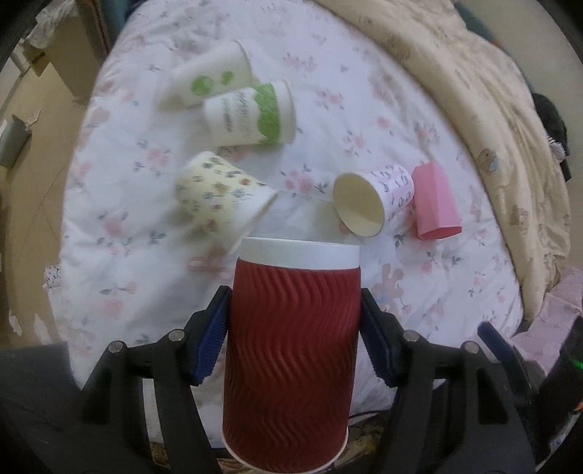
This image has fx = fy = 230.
Q1. From this photo, how wide is the purple-print cup at (375, 199)?
A1. approx. 57 mm

Q2. need distance the ribbed red paper cup at (292, 350) to the floral bedsheet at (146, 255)
A2. approx. 177 mm

Q3. From this vantage point, how far off is the ribbed red paper cup at (292, 350)?
A3. approx. 84 mm

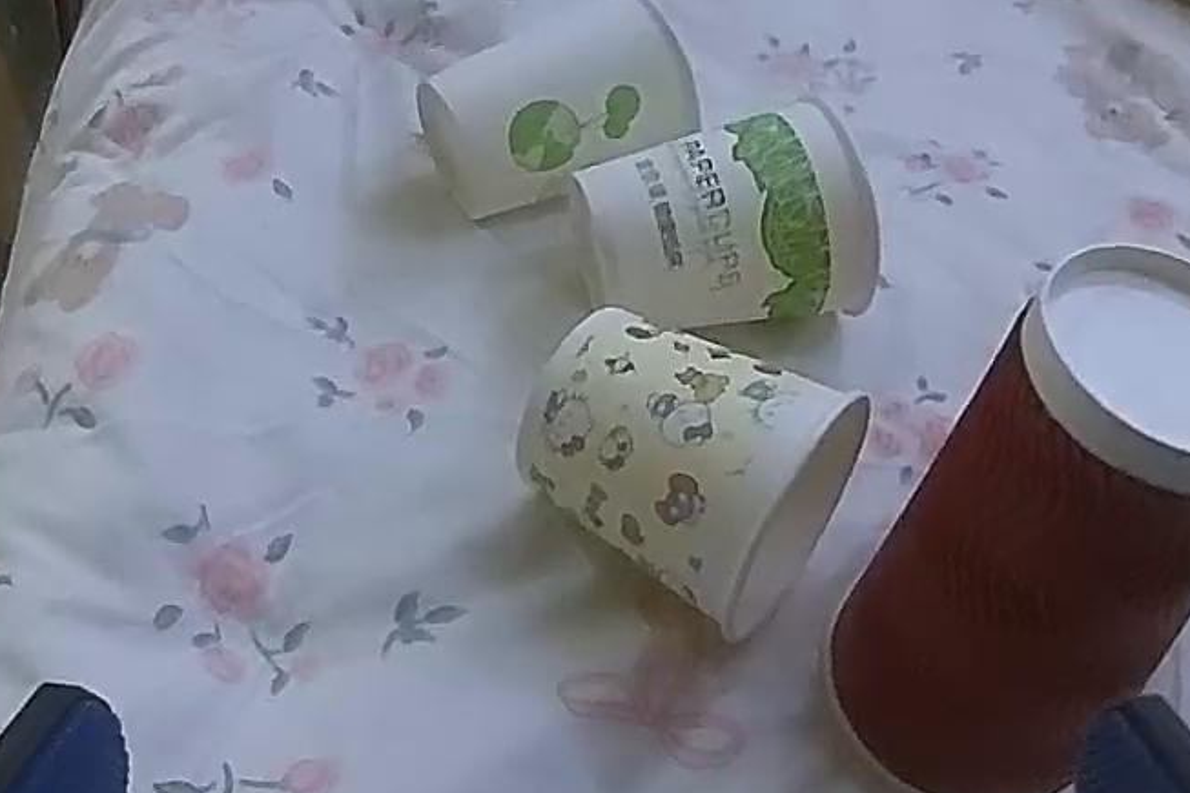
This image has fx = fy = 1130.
Q4. From this photo, how wide is the yellow cartoon cup at (693, 469)?
A4. approx. 57 mm

Q5. need distance the yellow cartoon cup at (693, 469) to the dark red ribbed paper cup at (1048, 560)
A5. approx. 85 mm

Q6. From this vantage point, how far off is the dark red ribbed paper cup at (1048, 560)?
A6. approx. 206 mm

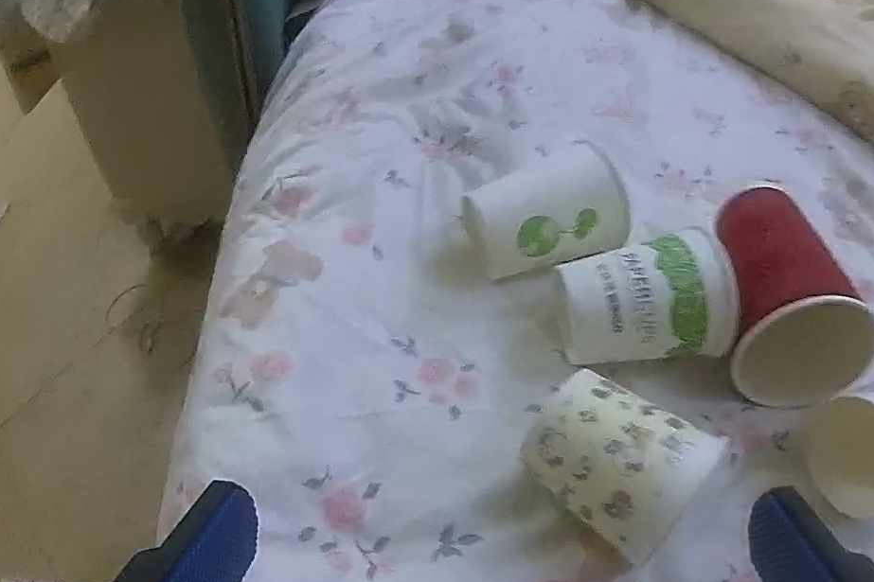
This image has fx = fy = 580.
Q7. From this photo, how wide is the green-banded paper cup at (640, 303)?
A7. approx. 61 mm

Q8. need distance the red cup at (792, 298) to the yellow patterned cup at (616, 464)
A8. approx. 128 mm

Q9. From this vantage point, how far off is the green-banded paper cup at (640, 303)?
A9. approx. 274 mm

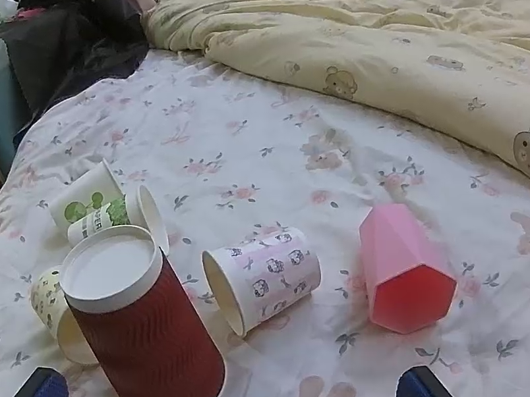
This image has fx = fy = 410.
Q10. From this photo, how wide is the pink-and-white cartoon cup at (265, 276)?
A10. approx. 57 mm

Q11. need distance the yellow cartoon cup at (54, 303) to the pink-and-white cartoon cup at (265, 276)
A11. approx. 161 mm

Q12. From this vantage point, how far off is the pink-and-white cartoon cup at (265, 276)?
A12. approx. 279 mm

